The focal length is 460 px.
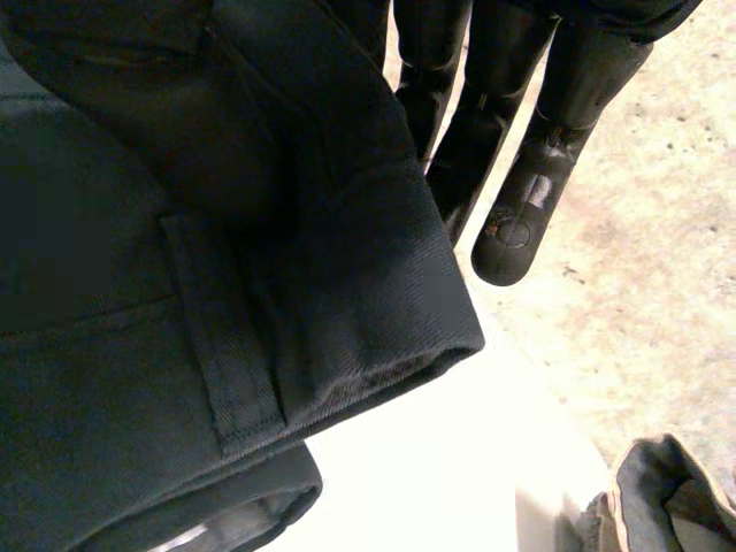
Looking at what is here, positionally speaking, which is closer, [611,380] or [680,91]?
[680,91]

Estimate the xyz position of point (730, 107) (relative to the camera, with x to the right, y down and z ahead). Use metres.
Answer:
(0.364, -0.164, 0.446)

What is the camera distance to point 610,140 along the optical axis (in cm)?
48.6

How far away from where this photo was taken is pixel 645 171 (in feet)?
1.58

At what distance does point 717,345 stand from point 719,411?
8.1cm

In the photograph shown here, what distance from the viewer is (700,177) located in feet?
1.53

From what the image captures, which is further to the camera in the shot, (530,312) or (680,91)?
(530,312)

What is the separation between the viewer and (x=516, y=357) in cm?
54.8

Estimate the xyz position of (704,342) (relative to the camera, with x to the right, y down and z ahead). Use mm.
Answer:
(383, 79, 505)

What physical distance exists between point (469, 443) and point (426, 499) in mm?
85

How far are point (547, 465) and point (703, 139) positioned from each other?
1.193 feet

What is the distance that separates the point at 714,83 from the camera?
0.45m

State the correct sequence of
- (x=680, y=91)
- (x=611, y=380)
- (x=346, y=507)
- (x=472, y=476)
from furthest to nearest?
(x=611, y=380)
(x=680, y=91)
(x=472, y=476)
(x=346, y=507)

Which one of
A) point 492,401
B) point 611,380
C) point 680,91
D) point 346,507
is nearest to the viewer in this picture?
point 346,507

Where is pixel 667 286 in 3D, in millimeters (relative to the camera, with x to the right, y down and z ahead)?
(340, 16, 503)

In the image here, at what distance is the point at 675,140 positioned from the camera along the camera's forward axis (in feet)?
1.53

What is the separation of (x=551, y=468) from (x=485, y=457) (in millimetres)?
126

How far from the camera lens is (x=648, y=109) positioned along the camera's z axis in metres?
0.47

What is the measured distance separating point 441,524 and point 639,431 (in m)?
0.45

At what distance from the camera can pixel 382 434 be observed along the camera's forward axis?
23.8 centimetres

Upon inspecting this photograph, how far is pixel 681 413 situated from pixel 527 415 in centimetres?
23.6

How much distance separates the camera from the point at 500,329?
1.873 ft
